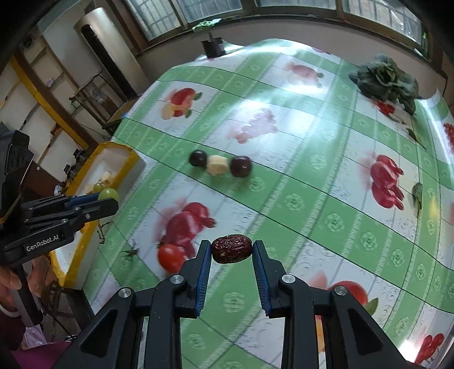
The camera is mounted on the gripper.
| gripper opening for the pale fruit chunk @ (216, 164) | 0.027 m |
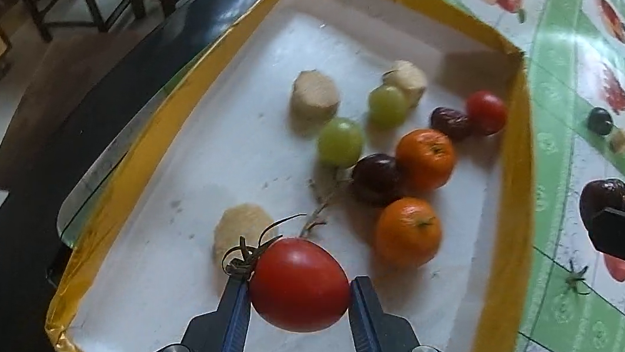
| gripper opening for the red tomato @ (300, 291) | 0.032 m |
